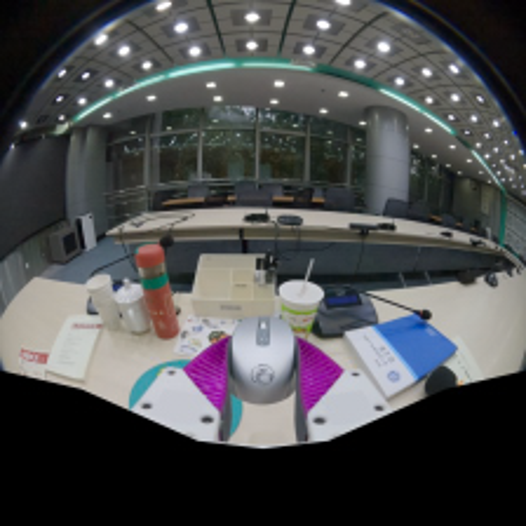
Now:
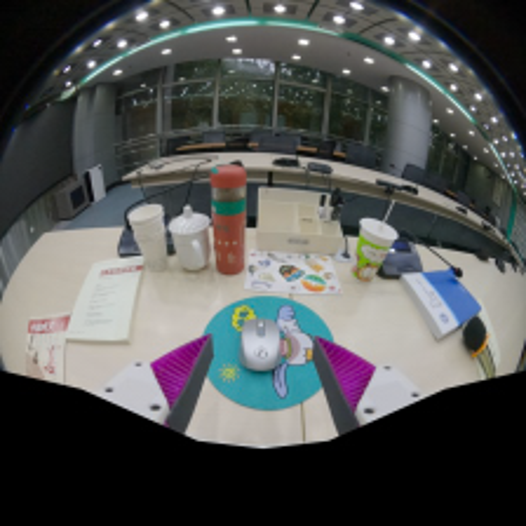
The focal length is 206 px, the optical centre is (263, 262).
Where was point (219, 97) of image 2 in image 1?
[204, 147]
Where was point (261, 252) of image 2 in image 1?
[197, 318]
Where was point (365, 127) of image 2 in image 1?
[346, 168]
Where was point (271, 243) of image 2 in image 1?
[205, 309]
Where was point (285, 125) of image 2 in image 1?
[271, 174]
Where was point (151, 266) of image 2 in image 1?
[108, 325]
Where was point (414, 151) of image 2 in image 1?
[395, 184]
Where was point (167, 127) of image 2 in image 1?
[156, 179]
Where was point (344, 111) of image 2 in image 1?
[326, 154]
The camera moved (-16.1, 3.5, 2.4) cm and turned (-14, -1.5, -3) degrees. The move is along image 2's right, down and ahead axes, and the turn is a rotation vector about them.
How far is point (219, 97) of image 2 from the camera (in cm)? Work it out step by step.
Match in image 1: (204, 147)
Lens distortion: too large to triangulate
Depth by eye: about 349.0 cm
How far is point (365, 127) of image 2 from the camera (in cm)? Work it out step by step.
Match in image 1: (346, 168)
Lens distortion: too large to triangulate
Depth by eye: about 413.5 cm
